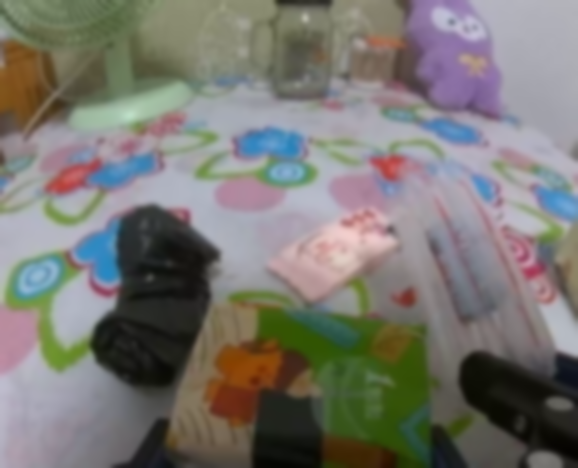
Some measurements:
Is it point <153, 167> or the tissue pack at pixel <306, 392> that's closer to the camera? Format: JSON {"result": "tissue pack at pixel <306, 392>"}
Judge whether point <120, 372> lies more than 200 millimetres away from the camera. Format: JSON {"result": false}
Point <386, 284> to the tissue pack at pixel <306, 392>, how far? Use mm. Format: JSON {"result_mm": 129}
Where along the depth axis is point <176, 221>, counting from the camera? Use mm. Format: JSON {"result_mm": 199}
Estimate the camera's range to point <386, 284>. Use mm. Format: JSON {"result_mm": 220}
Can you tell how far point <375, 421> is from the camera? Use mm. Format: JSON {"result_mm": 94}
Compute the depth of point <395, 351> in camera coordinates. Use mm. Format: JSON {"result_mm": 111}
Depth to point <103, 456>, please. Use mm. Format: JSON {"result_mm": 135}
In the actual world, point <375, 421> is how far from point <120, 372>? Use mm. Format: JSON {"result_mm": 97}
